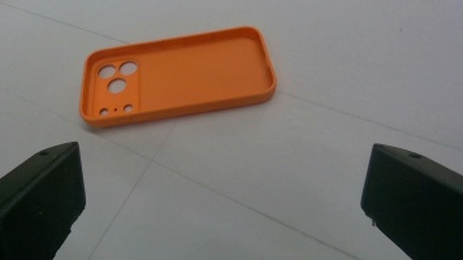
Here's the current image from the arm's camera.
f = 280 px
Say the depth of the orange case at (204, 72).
Looking through the camera, the orange case at (204, 72) is about 23.7 cm away.
